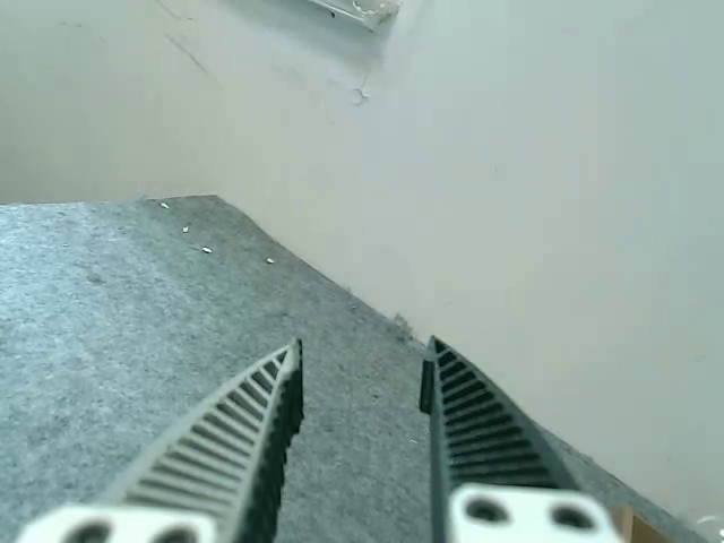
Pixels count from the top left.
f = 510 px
> How far away does the bare pale wall at pixel (543, 170) sit from the point where this was shot?
50 centimetres.
> Determine the distance from the bare pale wall at pixel (543, 170) to the surface at (718, 425).
29 centimetres.
> Seen from the camera, which is farther off, the surface at (488, 493) or the surface at (412, 485)?
The surface at (412, 485).
> If I'm looking through this camera, how far away is the surface at (718, 425)?
47 centimetres.
